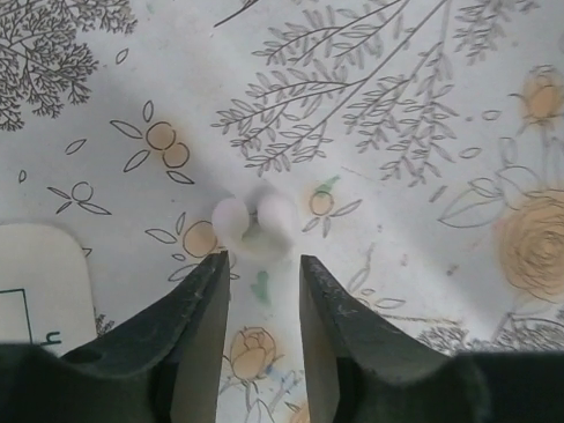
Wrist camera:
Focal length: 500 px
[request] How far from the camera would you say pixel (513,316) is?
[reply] 0.19 meters
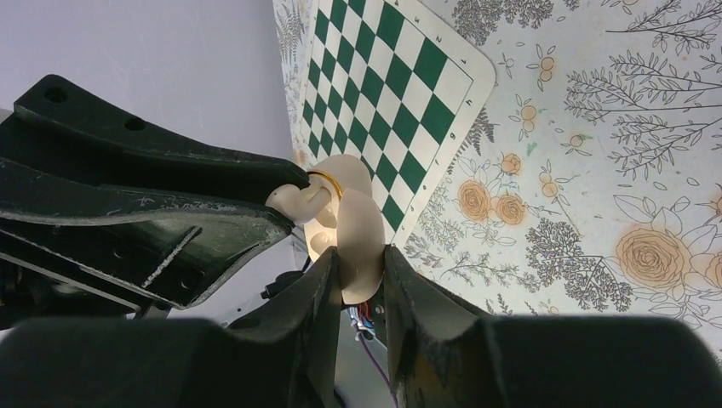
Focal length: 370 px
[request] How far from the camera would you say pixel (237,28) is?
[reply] 0.71 meters
